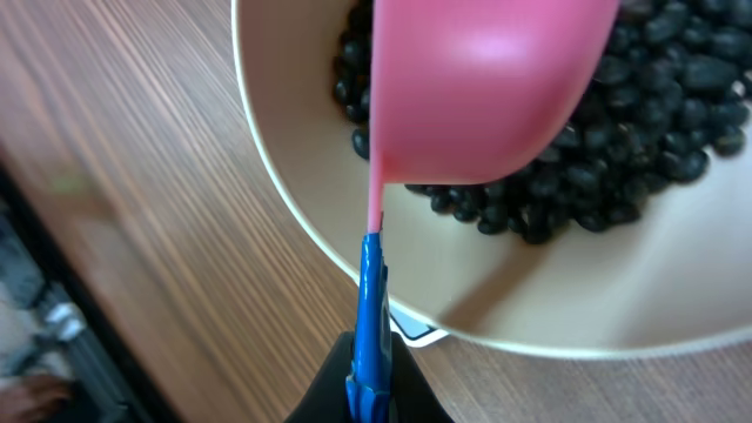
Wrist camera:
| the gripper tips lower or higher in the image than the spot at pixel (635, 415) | Higher. |
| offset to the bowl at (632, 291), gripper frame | Right by 3 inches; up by 0 inches; forward by 1 inch. |
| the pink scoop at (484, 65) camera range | 3 inches. |
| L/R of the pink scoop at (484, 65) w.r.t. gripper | Right. |
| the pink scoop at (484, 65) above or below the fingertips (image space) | Above. |
